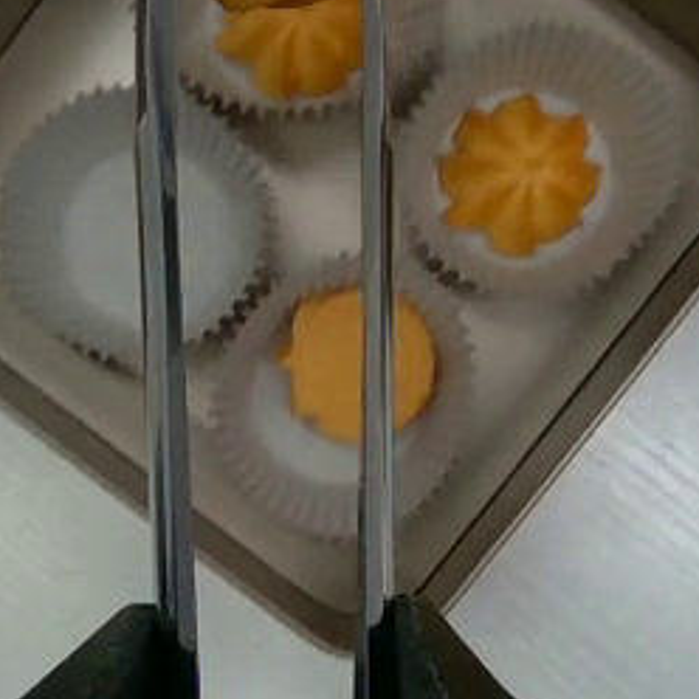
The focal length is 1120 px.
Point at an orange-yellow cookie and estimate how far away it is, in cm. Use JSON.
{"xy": [517, 176], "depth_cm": 29.6}
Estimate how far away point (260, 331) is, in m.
0.293
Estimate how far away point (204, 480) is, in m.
0.316
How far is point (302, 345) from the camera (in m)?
0.296
